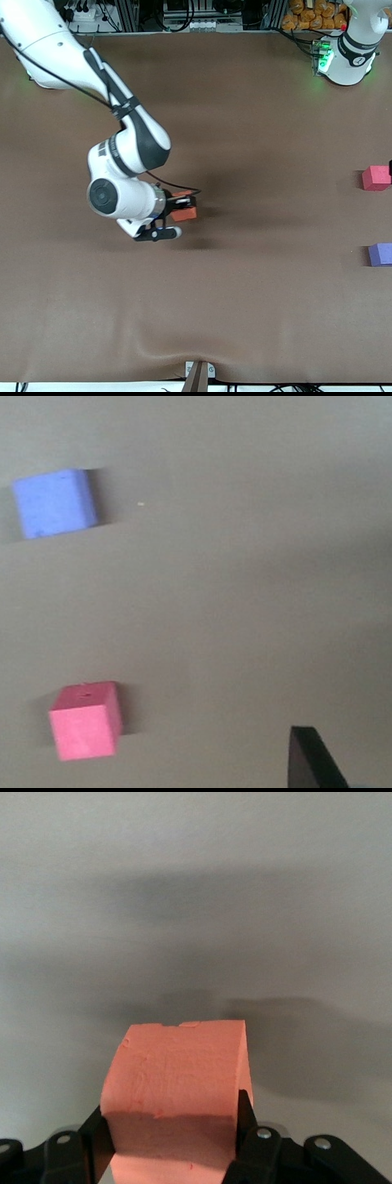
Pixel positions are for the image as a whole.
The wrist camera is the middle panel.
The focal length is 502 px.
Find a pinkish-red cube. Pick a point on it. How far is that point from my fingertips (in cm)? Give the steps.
Where the fingertips would meet: pixel (142, 754), depth ≈ 16.4 cm
Pinkish-red cube: pixel (85, 721), depth ≈ 52.8 cm
Ahead = object depth − fingertip depth = 52.8 − 16.4 = 36.4 cm
Right of the fingertips ≈ -8.3 cm
Down from the fingertips ≈ 10.3 cm
Distance = √(ahead² + right² + down²) = √(36.4² + (-8.3)² + 10.3²) = 38.7 cm
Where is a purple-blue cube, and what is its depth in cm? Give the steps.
Location: (54, 503)
Edges: (48, 474), (61, 532)
Apparent size = √((61 − 48)² + (532 − 474)²) = 59 px
Physical size ≈ 5.7 cm
Depth = focal length × physical size ÷ apparent size = 502 × 5.7 ÷ 59 = 48.5 cm
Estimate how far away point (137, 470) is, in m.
0.533
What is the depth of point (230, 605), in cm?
55.9
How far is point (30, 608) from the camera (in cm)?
56.6
